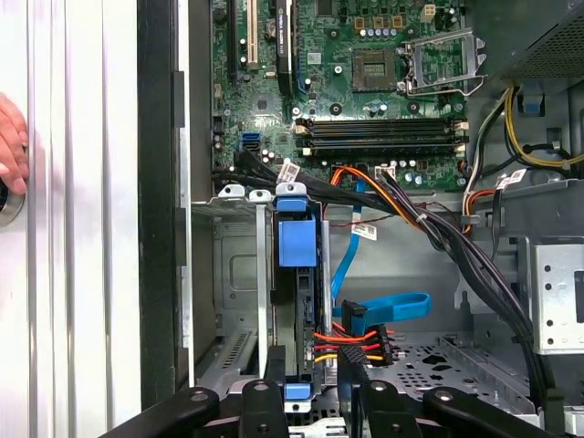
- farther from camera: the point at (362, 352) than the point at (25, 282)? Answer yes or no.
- No.
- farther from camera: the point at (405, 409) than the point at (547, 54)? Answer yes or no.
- No.
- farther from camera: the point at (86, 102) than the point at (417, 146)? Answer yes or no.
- Yes.
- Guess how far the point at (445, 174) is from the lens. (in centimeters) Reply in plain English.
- 34.9 centimeters.
